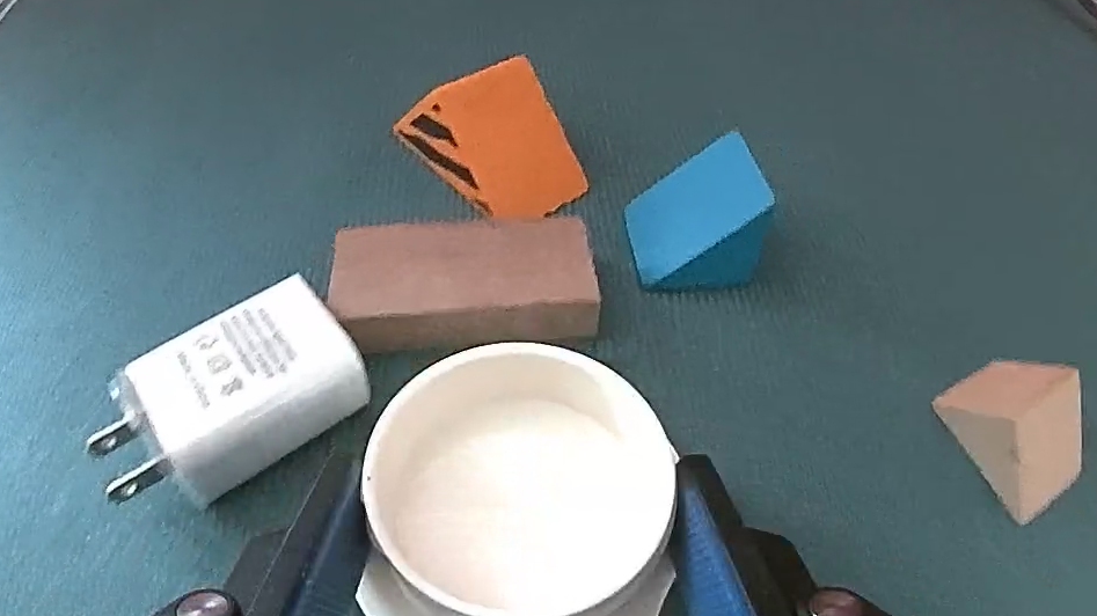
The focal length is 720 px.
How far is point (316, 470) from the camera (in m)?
0.14
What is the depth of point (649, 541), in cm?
10.5
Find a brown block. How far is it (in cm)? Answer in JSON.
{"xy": [465, 283], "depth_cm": 15.5}
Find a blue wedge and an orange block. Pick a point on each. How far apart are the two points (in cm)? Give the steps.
Blue wedge: at (702, 219), depth ≈ 16.7 cm
Orange block: at (499, 138), depth ≈ 18.4 cm
Difference across the image ≈ 5.4 cm
Depth difference = 18.4 - 16.7 = 1.7 cm
Straight-line distance = √(difference across the image² + depth difference²) = √(5.4² + 1.7²) = 5.7 cm
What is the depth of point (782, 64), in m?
0.25
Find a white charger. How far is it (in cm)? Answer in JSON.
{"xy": [239, 387], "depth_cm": 12.6}
